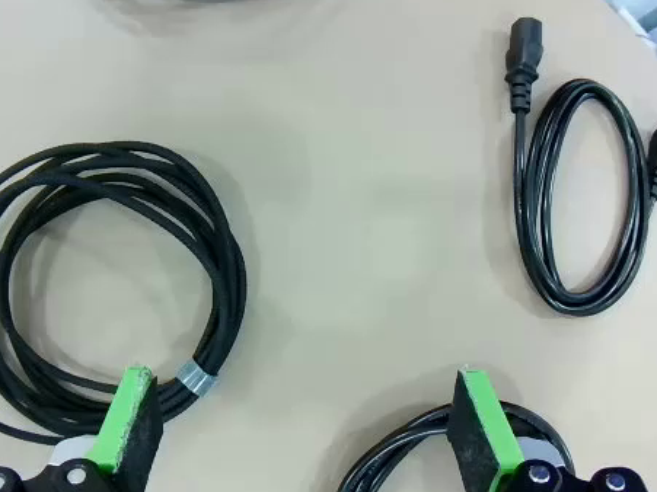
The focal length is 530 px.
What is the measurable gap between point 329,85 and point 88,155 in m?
0.127

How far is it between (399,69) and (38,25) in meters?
0.198

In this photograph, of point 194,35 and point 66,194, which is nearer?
point 66,194

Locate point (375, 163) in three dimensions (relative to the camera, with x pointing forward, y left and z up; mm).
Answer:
(268, -24, 42)

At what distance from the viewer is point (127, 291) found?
0.236 m

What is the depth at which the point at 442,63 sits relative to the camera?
28.3 centimetres

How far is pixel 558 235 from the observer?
0.289 m

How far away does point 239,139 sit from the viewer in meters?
0.254

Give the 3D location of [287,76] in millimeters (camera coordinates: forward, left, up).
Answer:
(262, 20, 87)

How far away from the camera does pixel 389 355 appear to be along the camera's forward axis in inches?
10.26

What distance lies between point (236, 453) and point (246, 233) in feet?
0.350

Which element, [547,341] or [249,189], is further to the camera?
[547,341]

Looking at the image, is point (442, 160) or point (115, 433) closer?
point (115, 433)

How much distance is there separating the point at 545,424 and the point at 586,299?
0.076 meters

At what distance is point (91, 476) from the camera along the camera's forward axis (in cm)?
8.9

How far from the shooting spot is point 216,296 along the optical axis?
23.1 cm

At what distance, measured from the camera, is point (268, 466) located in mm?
242

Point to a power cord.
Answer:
[581,197]
